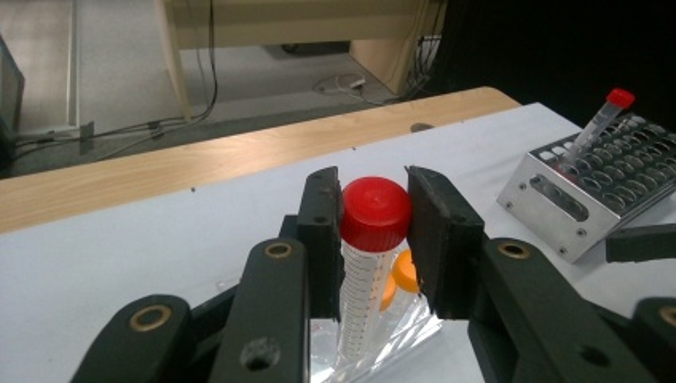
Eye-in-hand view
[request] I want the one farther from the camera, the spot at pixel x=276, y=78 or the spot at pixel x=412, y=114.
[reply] the spot at pixel x=276, y=78
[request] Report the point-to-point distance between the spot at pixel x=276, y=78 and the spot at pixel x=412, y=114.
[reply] 162 cm
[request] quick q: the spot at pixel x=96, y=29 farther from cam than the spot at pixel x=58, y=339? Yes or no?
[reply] yes
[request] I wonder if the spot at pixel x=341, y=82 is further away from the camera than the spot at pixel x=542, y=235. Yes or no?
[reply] yes
